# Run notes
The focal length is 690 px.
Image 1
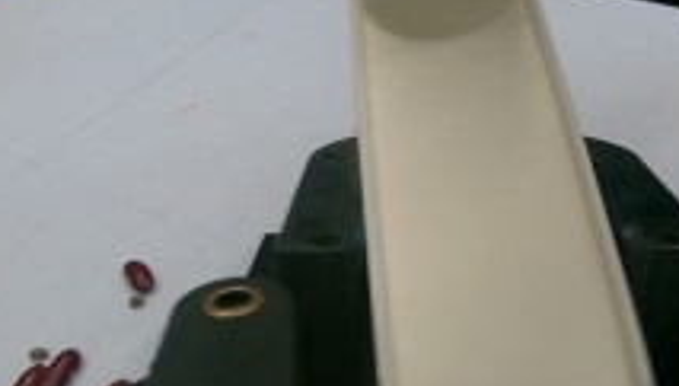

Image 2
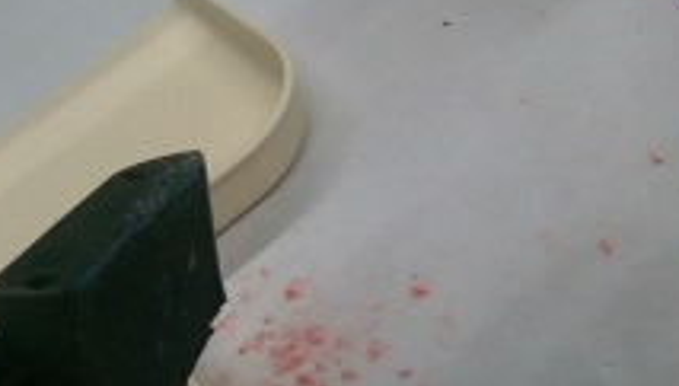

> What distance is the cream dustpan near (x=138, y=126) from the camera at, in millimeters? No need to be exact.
233
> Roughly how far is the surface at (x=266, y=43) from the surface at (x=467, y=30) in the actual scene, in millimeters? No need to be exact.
63
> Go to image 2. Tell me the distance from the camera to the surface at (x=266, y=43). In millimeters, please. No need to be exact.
210
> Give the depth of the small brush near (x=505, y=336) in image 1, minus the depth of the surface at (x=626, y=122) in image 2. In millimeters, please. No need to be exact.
-111
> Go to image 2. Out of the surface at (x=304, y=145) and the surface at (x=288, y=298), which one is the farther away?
surface at (x=304, y=145)
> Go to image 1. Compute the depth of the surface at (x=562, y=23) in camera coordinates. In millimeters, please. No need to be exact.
402
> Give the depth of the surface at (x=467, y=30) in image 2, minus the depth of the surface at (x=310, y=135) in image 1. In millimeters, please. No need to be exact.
-107
